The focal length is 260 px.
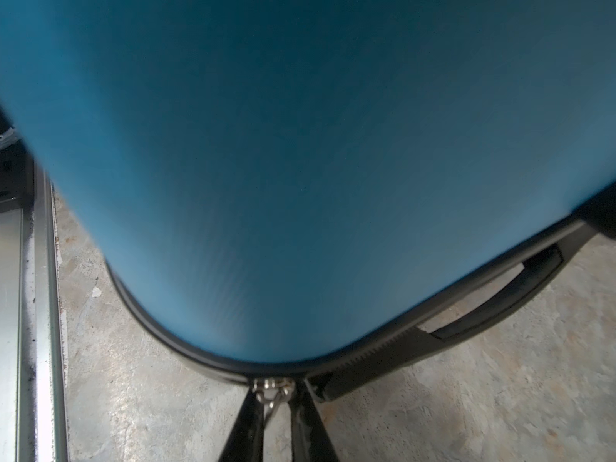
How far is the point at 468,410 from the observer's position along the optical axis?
180 mm

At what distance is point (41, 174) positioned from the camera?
22.9cm

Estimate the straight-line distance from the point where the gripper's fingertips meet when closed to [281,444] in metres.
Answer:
0.08

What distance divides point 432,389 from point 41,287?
0.957 feet

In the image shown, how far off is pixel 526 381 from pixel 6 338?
0.36 meters

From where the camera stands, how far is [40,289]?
0.550 feet

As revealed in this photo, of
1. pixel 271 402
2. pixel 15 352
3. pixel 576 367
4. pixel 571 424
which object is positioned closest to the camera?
pixel 271 402

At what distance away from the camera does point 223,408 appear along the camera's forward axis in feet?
0.49

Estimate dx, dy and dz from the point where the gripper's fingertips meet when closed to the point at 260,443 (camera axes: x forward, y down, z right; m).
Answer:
(-0.020, 0.001, 0.001)

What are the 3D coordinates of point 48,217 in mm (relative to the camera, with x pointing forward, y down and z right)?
(204, -12, -233)

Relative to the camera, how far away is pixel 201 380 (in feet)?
0.51

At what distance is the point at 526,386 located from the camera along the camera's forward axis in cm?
19.8

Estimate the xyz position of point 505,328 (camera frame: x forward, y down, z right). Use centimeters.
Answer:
(22.2, 7.2, 15.2)

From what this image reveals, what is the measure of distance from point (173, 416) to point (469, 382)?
197mm

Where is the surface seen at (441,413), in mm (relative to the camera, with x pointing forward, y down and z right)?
(175, 111, 85)

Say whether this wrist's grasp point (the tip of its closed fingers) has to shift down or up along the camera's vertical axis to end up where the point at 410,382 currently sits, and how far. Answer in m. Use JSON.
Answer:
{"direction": "down", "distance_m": 0.041}

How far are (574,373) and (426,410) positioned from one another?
0.398ft

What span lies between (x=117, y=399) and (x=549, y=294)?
13.54 inches

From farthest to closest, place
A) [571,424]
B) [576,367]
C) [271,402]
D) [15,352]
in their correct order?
[576,367], [571,424], [15,352], [271,402]

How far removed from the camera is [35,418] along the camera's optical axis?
12.7cm

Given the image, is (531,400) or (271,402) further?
(531,400)

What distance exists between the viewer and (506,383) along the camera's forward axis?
0.20 m

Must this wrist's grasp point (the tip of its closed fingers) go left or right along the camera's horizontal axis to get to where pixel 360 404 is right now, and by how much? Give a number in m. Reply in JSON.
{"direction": "right", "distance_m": 0.047}

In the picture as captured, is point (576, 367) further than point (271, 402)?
Yes

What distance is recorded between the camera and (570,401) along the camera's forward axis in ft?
0.65

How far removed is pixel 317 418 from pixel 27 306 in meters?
0.23
